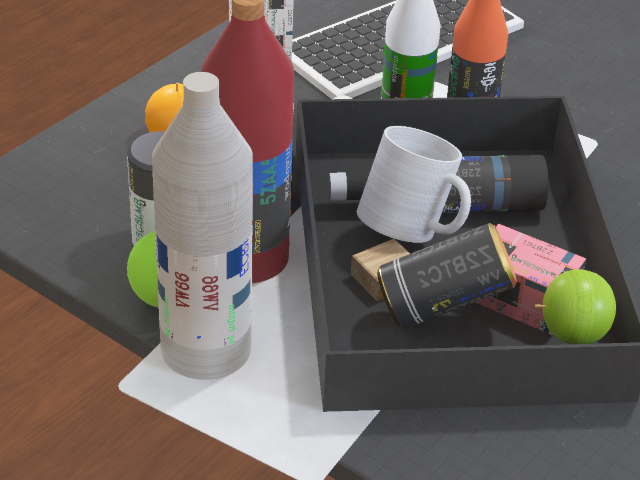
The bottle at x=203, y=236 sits 4.3 ft from the camera.
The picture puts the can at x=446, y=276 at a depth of 4.7 ft.
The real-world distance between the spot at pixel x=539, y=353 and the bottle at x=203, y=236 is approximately 1.1 ft.
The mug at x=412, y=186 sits 4.9 ft from the camera.
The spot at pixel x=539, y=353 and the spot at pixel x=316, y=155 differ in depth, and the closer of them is the spot at pixel x=539, y=353.
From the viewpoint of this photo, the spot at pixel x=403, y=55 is 5.5 ft away.
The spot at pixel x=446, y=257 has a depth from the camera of 4.7 ft.
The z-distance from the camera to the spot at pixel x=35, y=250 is 5.1 ft.
